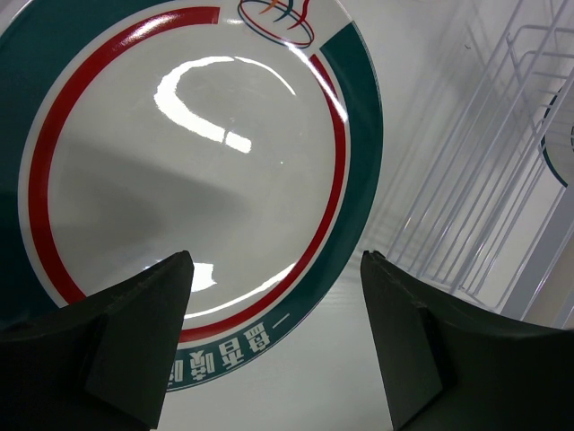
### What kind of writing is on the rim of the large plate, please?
White East Asian characters

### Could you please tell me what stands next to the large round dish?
A white wire rack

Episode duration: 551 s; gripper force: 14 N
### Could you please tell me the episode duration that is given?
The episode duration is 551 s.

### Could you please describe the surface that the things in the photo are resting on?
They are on a plain, pale white or grey surface.

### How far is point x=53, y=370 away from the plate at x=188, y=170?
It comes to 4.2 inches.

